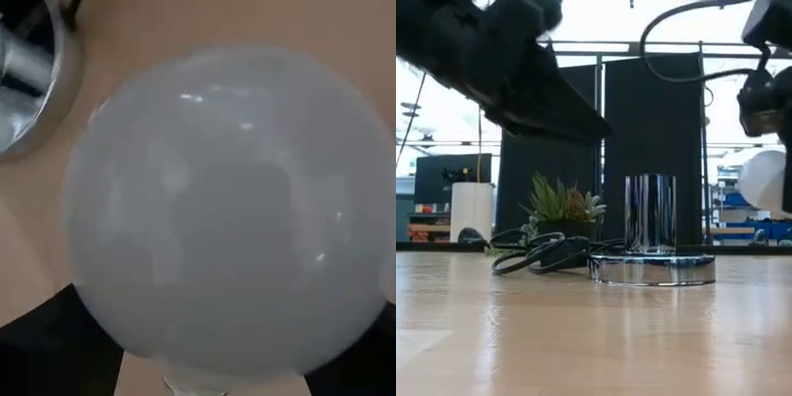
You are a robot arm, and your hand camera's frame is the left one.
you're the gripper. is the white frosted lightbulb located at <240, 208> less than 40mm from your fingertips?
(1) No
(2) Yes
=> 1
